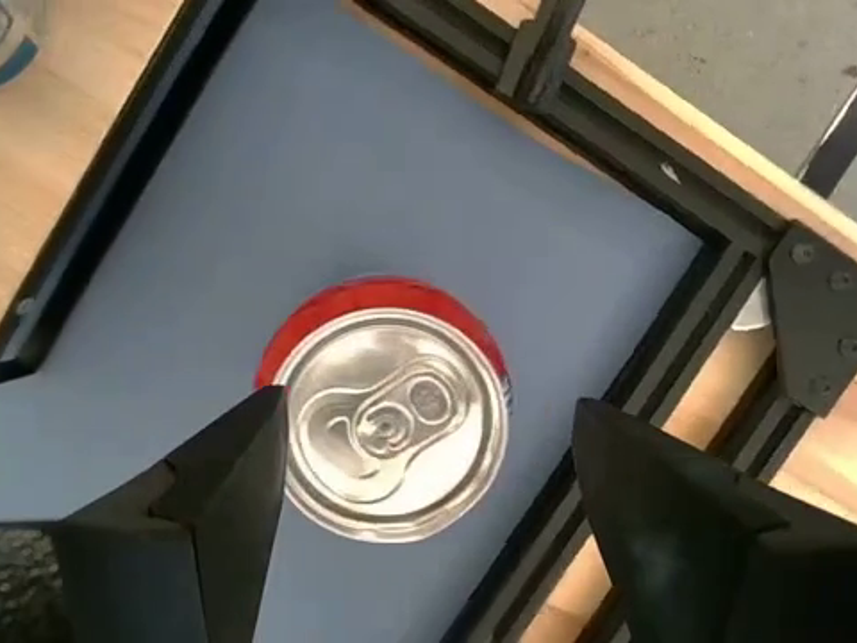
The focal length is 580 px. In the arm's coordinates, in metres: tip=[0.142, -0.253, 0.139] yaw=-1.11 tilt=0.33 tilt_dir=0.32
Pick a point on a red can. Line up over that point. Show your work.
Red can: at (395, 429)
Where the gripper would land: (426, 408)
Gap right in the image ≈ -0.007 m
Gap up in the image ≈ -0.004 m
Image right, in the arm's axes = (cos(yaw), sin(yaw)) = (cos(-1.11), sin(-1.11)) = (0.445, -0.896)
Image up, in the arm's axes = (-sin(yaw), cos(yaw)) = (0.896, 0.445)
Move = gap right · image right + gap up · image up = -0.007 · (0.445, -0.896) + (-0.004) · (0.896, 0.445) = (-0.007, 0.004) m
Goal = tip + move = (0.142, -0.253) + (-0.007, 0.004) = (0.135, -0.249) m
Distance to move = √((-0.007)² + 0.004²) = 0.008 m
Lined up already (within 0.02 m)? 0.008 < 0.02, so yes
